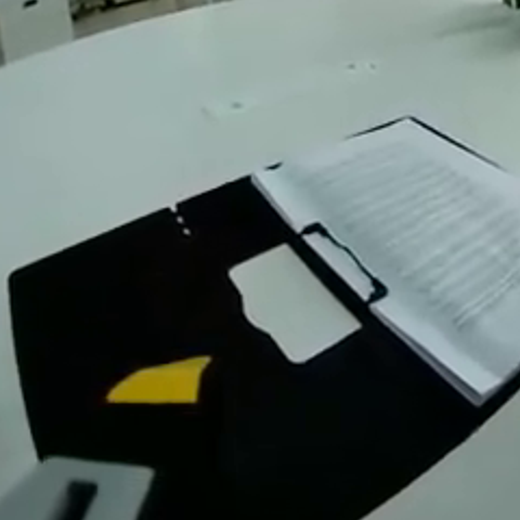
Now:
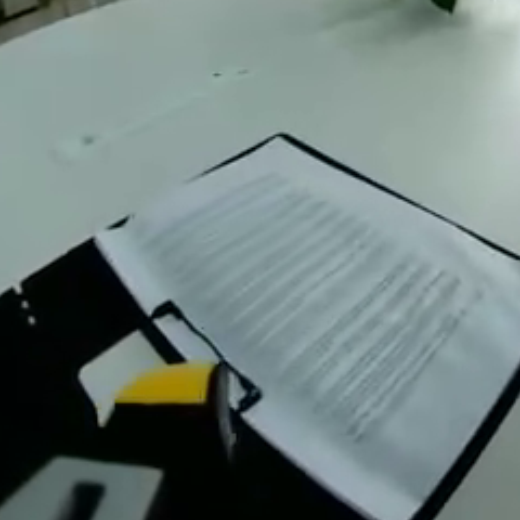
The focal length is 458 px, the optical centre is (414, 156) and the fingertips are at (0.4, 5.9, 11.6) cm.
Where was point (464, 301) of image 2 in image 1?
out of view
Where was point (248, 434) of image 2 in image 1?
[372, 321]
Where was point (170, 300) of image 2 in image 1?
[317, 222]
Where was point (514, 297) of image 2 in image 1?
out of view
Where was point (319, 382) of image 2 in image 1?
[434, 286]
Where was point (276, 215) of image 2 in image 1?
[406, 172]
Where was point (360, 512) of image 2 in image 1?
[454, 382]
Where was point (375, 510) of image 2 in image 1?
[468, 378]
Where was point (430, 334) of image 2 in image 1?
out of view
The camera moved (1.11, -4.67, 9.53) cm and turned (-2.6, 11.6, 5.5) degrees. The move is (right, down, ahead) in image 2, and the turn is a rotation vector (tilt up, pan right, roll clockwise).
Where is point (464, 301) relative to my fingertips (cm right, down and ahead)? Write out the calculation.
Same point in image 1: out of view, so can't triangulate
Depth ≈ 29.4 cm
Right of the camera ≈ 3.3 cm
Down from the camera ≈ 9.6 cm
Offset = (right, down, depth) - fingertips = (3.3, 9.6, 29.4) - (0.4, 5.9, 11.6) = (2.9, 3.7, 17.8) cm
Between the fingers? no
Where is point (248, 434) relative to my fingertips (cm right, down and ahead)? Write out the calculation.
Same point in image 1: (372, 321)
Lens distortion: too large to triangulate
Depth ≈ 20.3 cm
Right of the camera ≈ -9.0 cm
Down from the camera ≈ 15.1 cm
Offset = (right, down, depth) - fingertips = (-9.0, 15.1, 20.3) - (0.4, 5.9, 11.6) = (-9.4, 9.2, 8.7) cm
Between the fingers? no
